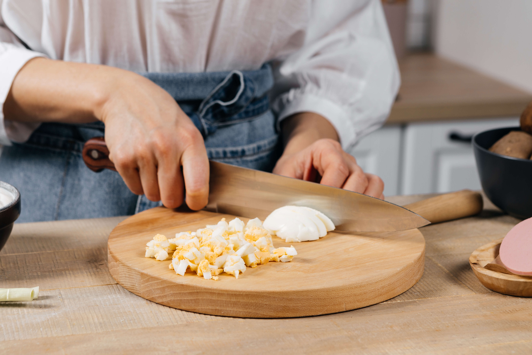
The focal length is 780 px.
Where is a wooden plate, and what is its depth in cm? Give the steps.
Position in the image: (272, 281)
Edge pixels: (110, 264), (421, 275)
Span in the image = sqrt((421 - 110)^2 + (275 - 264)^2) = 311 px
Real span ≈ 25.2 cm
Depth = focal length * real span / span in the image = 780 * 25.2 / 311 = 63.2 cm
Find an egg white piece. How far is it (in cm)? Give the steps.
Position in the image: (298, 223)
Edge pixels: (264, 222), (334, 225)
Span in the image = sqrt((334 - 264)^2 + (225 - 222)^2) = 70 px
Real span ≈ 6.3 cm
Depth = focal length * real span / span in the image = 780 * 6.3 / 70 = 70.2 cm
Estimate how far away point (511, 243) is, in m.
0.634
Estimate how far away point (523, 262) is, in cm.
61.9
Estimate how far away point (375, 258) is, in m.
0.657
